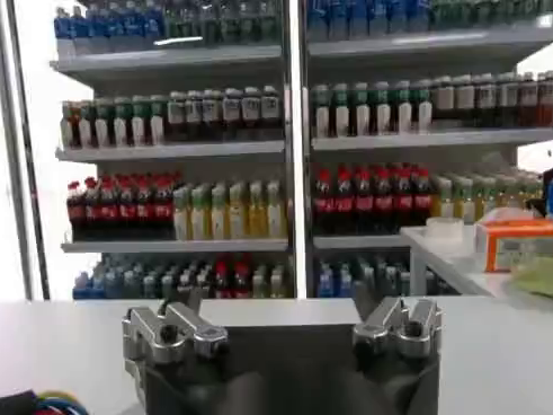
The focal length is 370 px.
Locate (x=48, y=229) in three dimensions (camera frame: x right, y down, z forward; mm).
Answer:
(-1313, 127, 2111)

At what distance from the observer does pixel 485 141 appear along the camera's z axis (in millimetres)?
1324

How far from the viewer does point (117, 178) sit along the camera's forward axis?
1.583 metres

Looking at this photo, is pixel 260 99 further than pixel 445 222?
Yes

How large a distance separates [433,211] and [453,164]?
401mm

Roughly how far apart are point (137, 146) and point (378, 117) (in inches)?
35.83

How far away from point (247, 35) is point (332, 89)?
0.378 metres

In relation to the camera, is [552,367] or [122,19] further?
[122,19]

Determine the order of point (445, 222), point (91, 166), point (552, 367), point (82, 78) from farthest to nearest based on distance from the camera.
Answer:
point (91, 166)
point (82, 78)
point (445, 222)
point (552, 367)

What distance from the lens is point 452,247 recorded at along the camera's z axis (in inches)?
37.49

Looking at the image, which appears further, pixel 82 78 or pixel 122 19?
pixel 82 78

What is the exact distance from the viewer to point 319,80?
1.583 meters

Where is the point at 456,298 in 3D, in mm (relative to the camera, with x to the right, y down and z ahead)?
(307, 154, 634)

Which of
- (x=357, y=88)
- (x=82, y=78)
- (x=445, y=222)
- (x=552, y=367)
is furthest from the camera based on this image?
(x=82, y=78)

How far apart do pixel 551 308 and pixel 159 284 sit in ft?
4.132

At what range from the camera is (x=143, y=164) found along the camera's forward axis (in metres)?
1.702

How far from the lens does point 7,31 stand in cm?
198.1

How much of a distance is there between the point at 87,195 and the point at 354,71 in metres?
1.193

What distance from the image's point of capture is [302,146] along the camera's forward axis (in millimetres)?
1235

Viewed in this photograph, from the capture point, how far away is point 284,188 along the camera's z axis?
4.619 feet

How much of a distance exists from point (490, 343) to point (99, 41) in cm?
158.1

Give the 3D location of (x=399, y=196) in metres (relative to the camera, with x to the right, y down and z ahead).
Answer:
(0.443, -0.038, 1.357)

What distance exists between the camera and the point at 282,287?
4.614ft
